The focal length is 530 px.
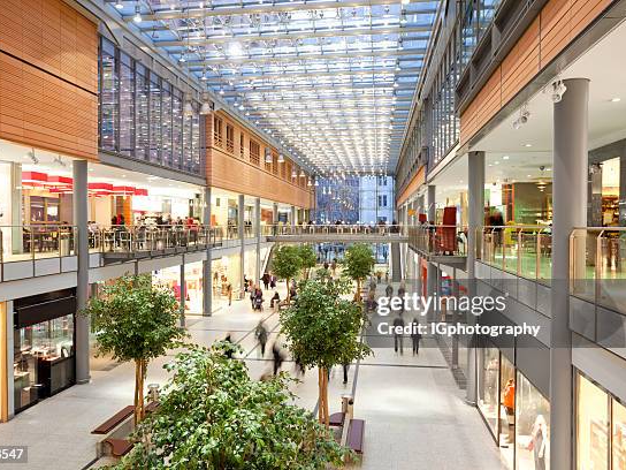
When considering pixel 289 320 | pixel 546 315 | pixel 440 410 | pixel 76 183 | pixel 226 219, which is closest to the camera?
pixel 546 315

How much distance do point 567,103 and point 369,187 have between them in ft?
208

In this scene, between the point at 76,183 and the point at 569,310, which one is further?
the point at 76,183

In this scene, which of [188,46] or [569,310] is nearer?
[569,310]

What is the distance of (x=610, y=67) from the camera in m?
6.32

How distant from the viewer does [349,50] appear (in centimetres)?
1880

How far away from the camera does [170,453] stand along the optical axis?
147 inches

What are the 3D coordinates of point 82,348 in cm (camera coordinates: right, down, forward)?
(-644, 316, 1465)

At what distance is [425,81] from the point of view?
22.2 metres

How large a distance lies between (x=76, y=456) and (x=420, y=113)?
22532mm

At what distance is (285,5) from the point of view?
14.1 m

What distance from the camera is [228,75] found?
22093mm

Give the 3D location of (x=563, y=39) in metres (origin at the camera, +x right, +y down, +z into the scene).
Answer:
(2.73, -2.13, 5.87)

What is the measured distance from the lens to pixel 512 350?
9.56 m

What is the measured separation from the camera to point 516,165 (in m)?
17.4

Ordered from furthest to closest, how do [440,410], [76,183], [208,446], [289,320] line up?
[76,183] → [440,410] → [289,320] → [208,446]

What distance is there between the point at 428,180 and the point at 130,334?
16.8 meters

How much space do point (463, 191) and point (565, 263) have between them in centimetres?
2489

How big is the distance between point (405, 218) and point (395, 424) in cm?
4034

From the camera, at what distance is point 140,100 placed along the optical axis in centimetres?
1963

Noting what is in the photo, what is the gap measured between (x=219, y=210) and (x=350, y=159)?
2033 centimetres

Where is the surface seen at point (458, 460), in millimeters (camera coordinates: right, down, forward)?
(2662, 4117, 9778)
